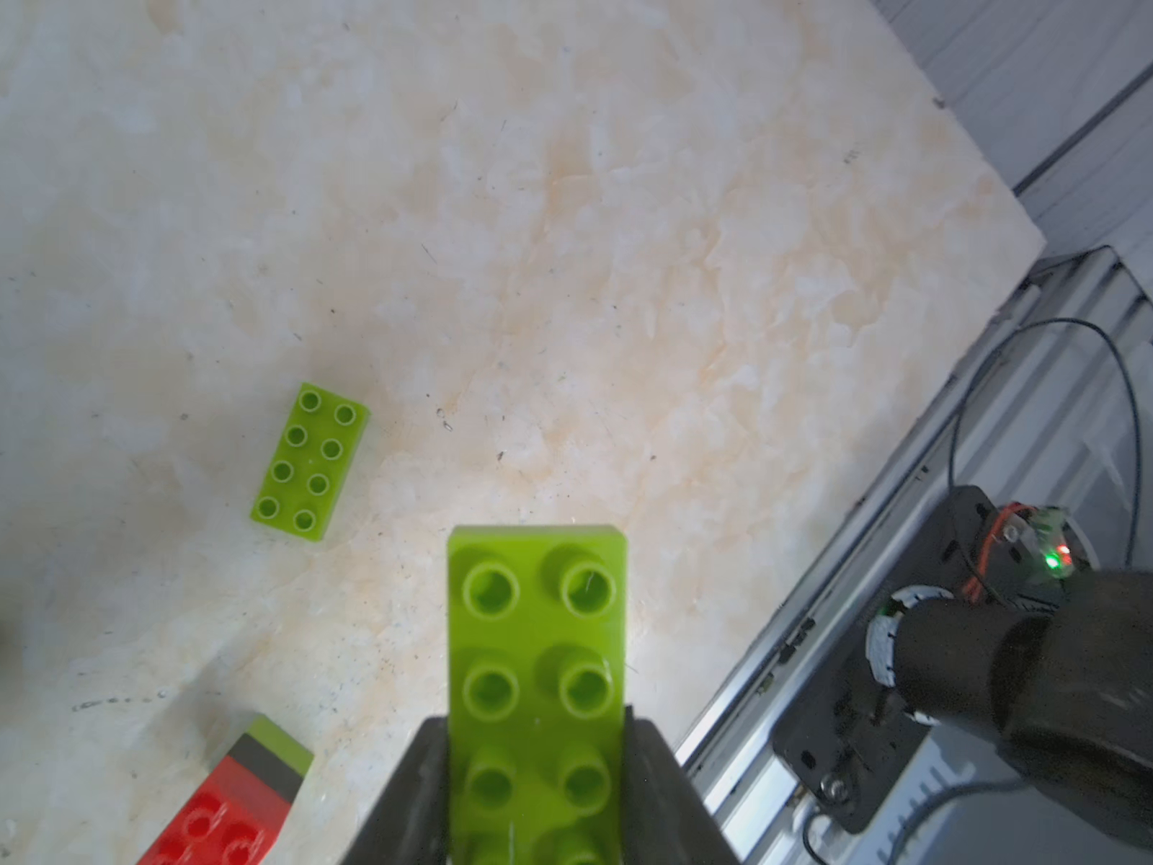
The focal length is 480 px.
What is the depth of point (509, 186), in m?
0.255
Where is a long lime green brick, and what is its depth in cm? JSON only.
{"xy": [537, 584], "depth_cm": 7.6}
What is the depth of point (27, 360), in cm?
20.5
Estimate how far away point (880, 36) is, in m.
0.317
